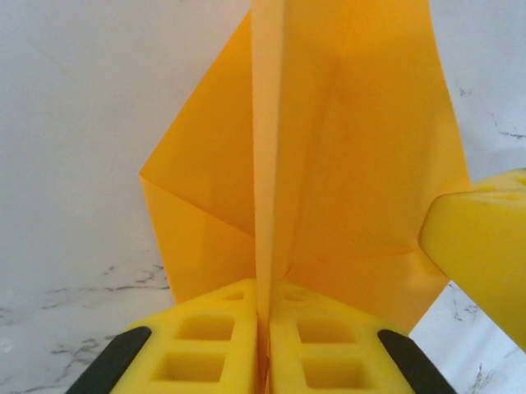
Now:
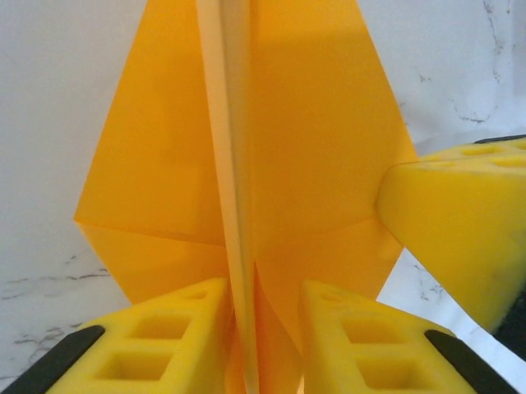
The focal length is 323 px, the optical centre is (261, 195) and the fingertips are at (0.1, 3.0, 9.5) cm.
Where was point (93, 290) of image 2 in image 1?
[127, 302]
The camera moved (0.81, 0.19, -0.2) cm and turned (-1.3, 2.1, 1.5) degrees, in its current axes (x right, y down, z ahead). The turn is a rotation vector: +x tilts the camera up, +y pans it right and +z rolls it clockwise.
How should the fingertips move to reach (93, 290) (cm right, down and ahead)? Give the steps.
Match in image 1: (127, 302)
Lens distortion: small
With the camera's turn undone = (127, 302) rotated by (1.3, -2.1, -1.5) degrees = (117, 299)
Parallax in x = 117 - 93 = 24 px
Pixels from centre = 117 - 261 = -144 px
Depth = (focal length * move right - pixels from centre * move ahead) / parallax = (323 * 0.81 - (-144) * (-0.2)) / 24 = (261.63 - 28.8) / 24 = 232.83 / 24 = 9.7 cm
Right of the camera = (x - centre x) * depth / focal length = (93 - 261) * 9.7 / 323 = -5.0 cm
Down from the camera = (y - centre y) * depth / focal length = (290 - 195) * 9.7 / 323 = 2.9 cm
Offset = (right, down, depth) - fingertips = (-5.0, 2.9, 9.7) - (0.1, 3.0, 9.5) = (-5.1, -0.1, 0.2) cm
Between the fingers? no
